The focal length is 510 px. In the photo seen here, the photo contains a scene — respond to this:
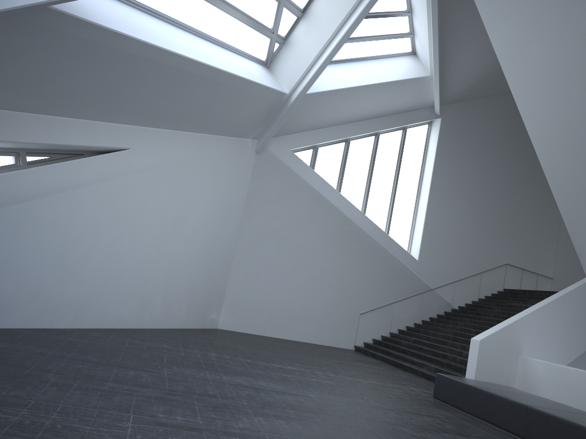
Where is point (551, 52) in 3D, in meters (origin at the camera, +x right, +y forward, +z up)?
(5.41, 10.63, 3.51)

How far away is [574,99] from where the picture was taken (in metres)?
11.0

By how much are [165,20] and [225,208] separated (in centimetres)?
592

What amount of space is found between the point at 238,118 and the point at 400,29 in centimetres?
654

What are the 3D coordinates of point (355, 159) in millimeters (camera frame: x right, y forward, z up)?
(2316, 18932, 2231)

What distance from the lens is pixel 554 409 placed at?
703 cm

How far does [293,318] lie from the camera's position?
16699mm

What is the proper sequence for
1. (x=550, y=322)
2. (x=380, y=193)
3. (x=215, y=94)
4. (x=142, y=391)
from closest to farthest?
(x=142, y=391) → (x=215, y=94) → (x=550, y=322) → (x=380, y=193)

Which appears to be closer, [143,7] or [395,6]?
[143,7]

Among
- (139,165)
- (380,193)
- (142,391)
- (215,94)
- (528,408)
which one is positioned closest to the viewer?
(142,391)

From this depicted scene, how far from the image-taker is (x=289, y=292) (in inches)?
655

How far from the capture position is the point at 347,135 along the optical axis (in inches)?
710

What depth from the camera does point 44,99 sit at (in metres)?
8.12

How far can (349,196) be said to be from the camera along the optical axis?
61.5 feet

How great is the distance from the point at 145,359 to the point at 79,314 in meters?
2.49

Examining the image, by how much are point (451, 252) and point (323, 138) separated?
7.41m

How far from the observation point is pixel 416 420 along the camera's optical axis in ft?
23.7

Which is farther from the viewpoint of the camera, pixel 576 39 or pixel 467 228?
pixel 467 228

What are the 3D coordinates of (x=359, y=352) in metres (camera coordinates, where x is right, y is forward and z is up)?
(2.24, 17.09, -4.50)

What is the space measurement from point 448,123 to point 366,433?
17021 mm

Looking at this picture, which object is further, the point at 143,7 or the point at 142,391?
the point at 143,7

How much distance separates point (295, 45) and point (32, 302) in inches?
364

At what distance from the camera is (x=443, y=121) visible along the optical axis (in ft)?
67.3
